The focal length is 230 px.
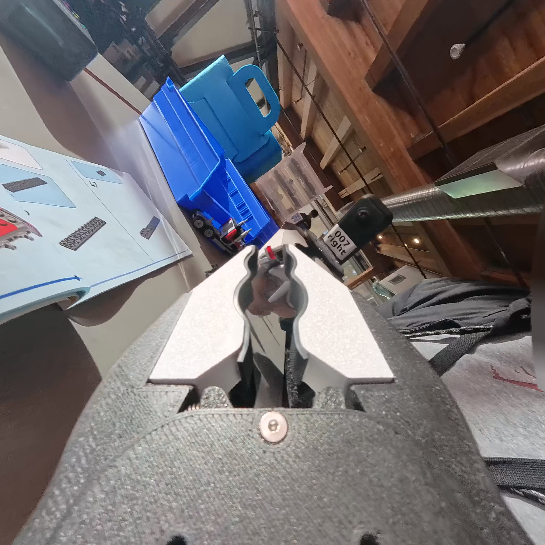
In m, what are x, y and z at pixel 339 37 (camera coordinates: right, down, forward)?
(0.984, -3.462, 3.366)

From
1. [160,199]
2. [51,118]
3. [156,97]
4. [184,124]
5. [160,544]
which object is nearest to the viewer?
[160,544]

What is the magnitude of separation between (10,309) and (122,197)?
0.202m

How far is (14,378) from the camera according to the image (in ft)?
0.311

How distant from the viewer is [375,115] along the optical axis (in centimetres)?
352.9

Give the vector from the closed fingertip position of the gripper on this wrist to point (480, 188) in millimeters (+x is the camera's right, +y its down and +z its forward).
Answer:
(1718, -677, 1738)

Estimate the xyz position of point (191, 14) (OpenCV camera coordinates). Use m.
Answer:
(-1.357, -4.339, 3.843)

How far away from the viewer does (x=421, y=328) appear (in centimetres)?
30.6

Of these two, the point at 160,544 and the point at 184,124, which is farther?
the point at 184,124

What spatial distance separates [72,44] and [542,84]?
297.5 centimetres

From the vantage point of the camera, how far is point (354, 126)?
12.386 feet

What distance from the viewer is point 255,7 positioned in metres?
4.497

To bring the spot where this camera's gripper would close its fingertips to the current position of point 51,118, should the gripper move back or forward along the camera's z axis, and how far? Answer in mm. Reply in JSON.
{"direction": "forward", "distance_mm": 70}

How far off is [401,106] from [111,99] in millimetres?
4404

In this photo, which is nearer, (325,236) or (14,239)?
(14,239)

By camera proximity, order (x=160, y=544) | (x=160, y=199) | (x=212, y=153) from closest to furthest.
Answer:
(x=160, y=544)
(x=160, y=199)
(x=212, y=153)

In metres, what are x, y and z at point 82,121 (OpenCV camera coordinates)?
(-0.225, -0.179, 0.271)

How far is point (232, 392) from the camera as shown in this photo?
213 mm

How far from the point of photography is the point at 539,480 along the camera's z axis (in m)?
0.155

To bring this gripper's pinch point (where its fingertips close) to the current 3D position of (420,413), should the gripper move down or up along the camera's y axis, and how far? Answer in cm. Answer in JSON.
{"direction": "down", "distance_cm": 5.1}

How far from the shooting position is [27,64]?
24.3cm

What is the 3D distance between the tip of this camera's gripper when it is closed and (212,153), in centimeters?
28.9

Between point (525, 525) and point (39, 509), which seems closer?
point (39, 509)

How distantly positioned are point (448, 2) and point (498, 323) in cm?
367.4

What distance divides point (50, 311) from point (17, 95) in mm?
219

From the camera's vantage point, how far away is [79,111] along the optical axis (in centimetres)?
28.0

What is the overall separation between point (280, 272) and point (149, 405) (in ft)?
0.416
